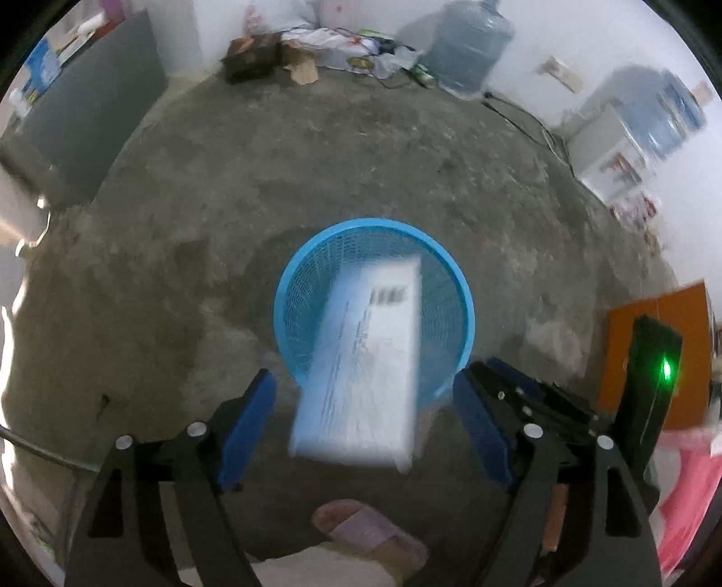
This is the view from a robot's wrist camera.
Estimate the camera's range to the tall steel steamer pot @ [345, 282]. I don't see the tall steel steamer pot anywhere in the frame.
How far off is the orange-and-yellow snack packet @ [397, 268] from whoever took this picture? There isn't an orange-and-yellow snack packet in this view.
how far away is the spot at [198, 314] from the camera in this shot 48.8 cm.
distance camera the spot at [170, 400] 43.9 cm, roughly.
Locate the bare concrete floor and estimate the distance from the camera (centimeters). [225, 203], 54.2 cm
